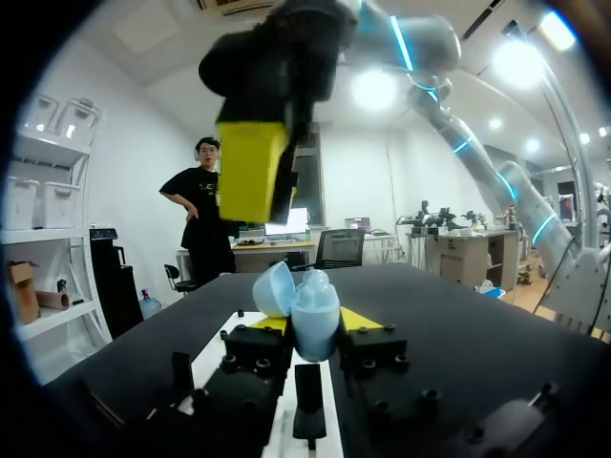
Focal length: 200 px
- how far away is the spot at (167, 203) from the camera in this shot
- Seen from the camera, the spot at (167, 203) lies at a depth of 188.7 cm.
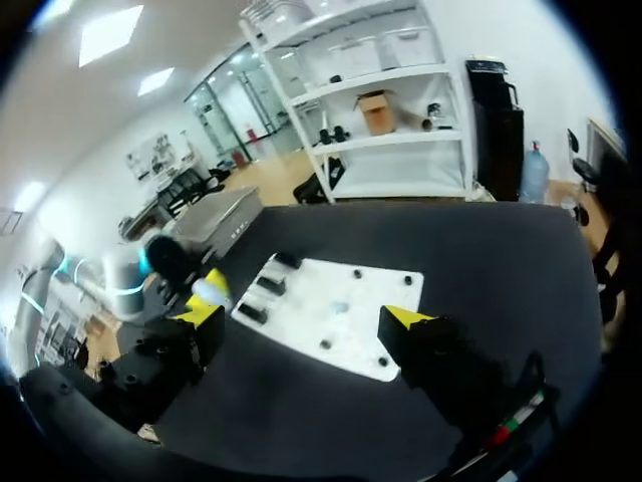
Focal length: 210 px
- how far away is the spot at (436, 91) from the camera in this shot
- Seen from the camera, the spot at (436, 91) lies at a depth of 110.4 cm.
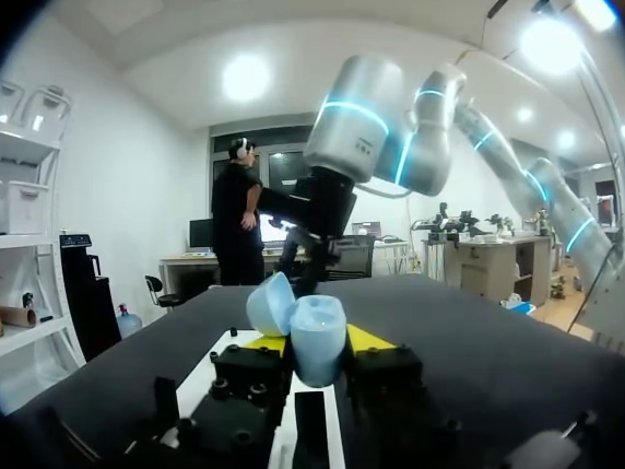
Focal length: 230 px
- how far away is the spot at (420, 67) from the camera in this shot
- Seen from the camera, the spot at (420, 67) lies at a depth of 173.1 cm.
